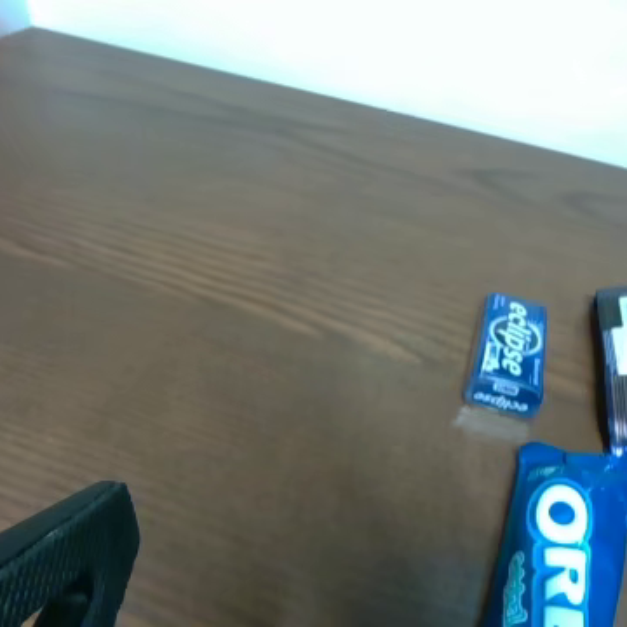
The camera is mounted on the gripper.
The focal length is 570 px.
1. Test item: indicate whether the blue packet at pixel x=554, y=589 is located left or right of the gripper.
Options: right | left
right
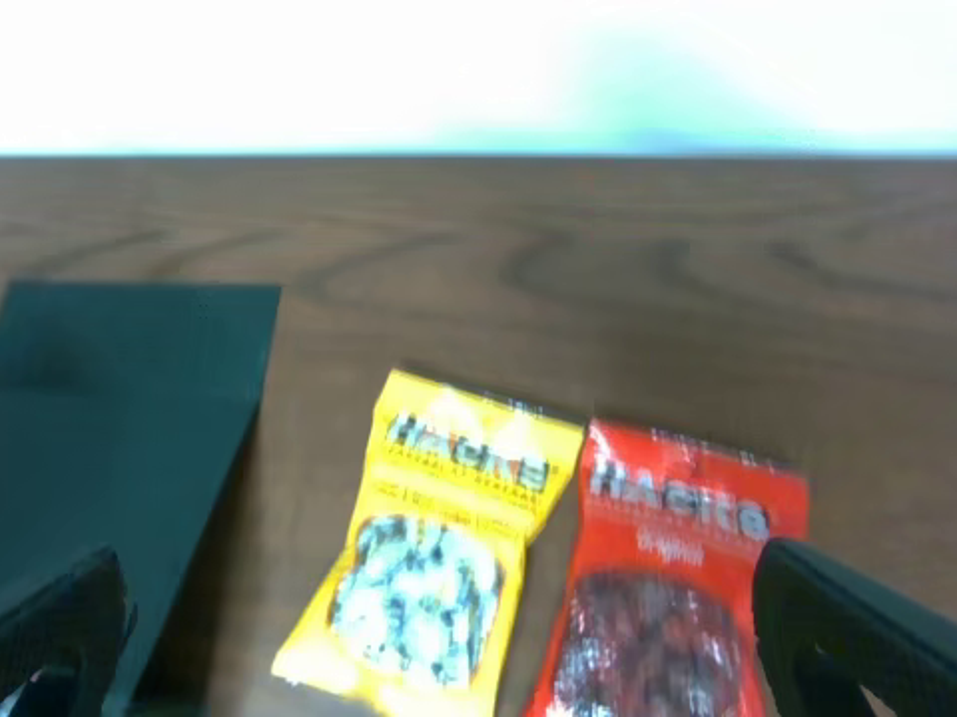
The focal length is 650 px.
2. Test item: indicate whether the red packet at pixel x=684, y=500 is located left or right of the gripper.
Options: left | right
right
